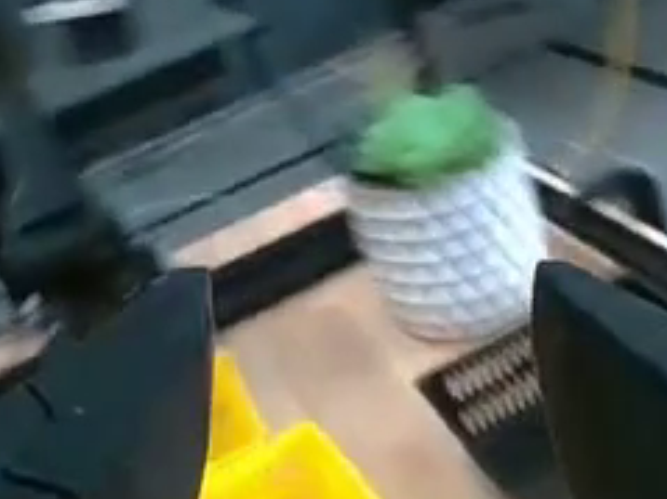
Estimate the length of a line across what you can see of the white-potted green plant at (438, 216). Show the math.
Real size ~ 13.1 cm
Edges: (355, 238), (533, 192)
Size in pixels = sqrt((533 - 355)**2 + (238 - 192)**2) = 184 px
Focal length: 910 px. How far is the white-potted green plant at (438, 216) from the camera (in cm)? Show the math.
Depth = focal length * real size / size in pixels = 910 * 13.1 / 184 = 64.8 cm
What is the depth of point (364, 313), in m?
0.728
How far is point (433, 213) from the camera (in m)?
0.614
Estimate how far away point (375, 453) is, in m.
0.582
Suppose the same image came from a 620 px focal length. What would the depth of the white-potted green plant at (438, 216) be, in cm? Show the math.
Depth = focal length * real size / size in pixels = 620 * 13.1 / 184 = 44.1 cm
